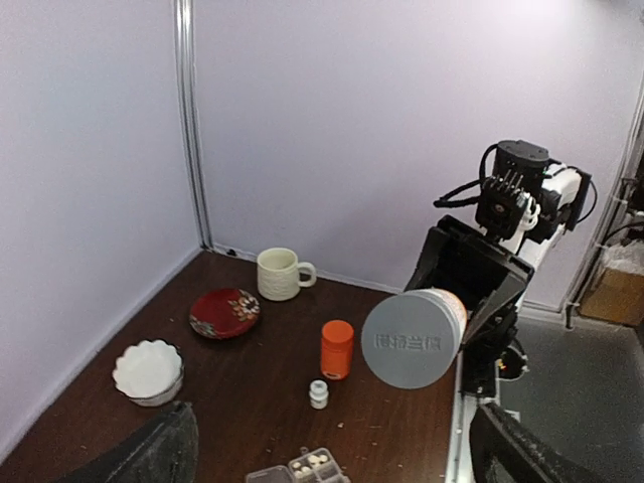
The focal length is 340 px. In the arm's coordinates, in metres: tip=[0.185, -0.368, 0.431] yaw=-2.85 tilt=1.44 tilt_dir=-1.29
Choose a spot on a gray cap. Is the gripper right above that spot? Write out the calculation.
Gray cap: at (410, 331)
Spot straight below the gripper: below the picture
Gap right in the picture ≈ 0.040 m
Gap up in the picture ≈ 0.070 m
Picture right, in the arm's axes = (cos(yaw), sin(yaw)) = (cos(-2.85), sin(-2.85)) = (-0.958, -0.287)
Picture up, in the arm's axes = (-sin(yaw), cos(yaw)) = (0.287, -0.958)
Move = gap right * picture right + gap up * picture up = 0.040 * (-0.958, -0.287) + 0.070 * (0.287, -0.958) = (-0.018, -0.079) m
Goal = tip + move = (0.185, -0.368) + (-0.018, -0.079) = (0.167, -0.447) m
Length of the move = sqrt((-0.018)^2 + (-0.079)^2) = 0.081 m
Lined up (within 0.02 m)? 0.081 >= 0.02, so no
